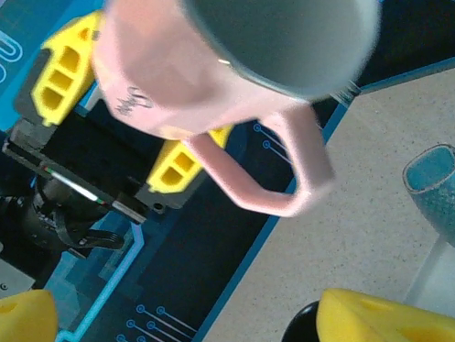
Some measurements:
### Is the pink mug @ column 214, row 39 less than 1 inch from where the fingers end? True or false?
False

